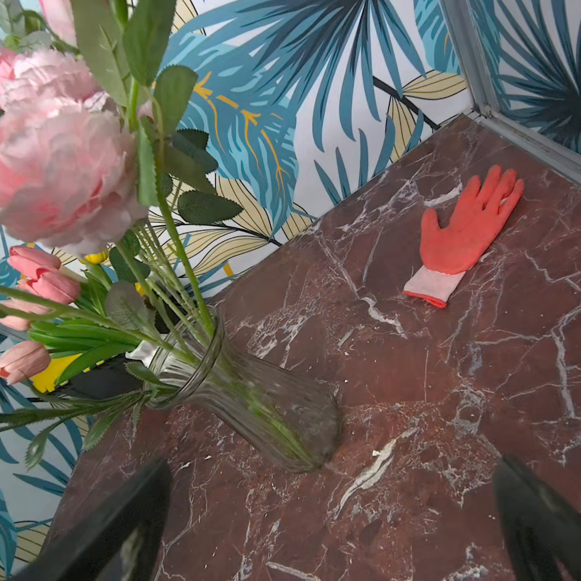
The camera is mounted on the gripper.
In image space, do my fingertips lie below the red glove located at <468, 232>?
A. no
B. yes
B
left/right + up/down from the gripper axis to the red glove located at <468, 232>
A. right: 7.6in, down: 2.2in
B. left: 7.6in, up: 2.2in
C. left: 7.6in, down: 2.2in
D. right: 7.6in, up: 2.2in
A
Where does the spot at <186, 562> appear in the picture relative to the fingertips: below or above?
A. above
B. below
B
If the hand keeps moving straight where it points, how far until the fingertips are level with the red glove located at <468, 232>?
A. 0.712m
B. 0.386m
B
